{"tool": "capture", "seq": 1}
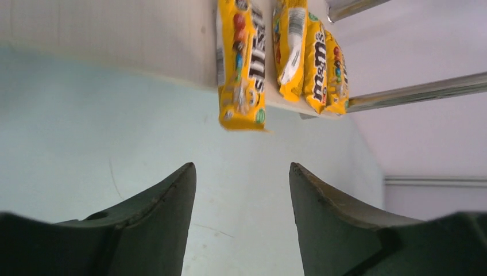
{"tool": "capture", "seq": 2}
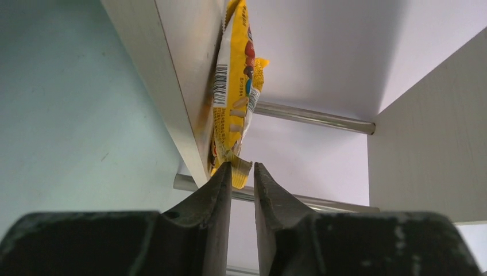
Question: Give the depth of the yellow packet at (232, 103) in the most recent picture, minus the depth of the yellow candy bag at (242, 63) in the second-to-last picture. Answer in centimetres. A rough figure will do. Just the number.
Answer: -3

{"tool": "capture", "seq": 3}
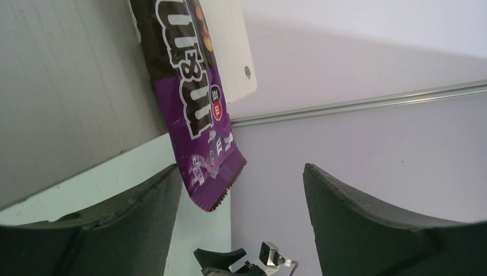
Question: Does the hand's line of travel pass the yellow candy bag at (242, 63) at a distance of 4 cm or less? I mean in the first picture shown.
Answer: Yep.

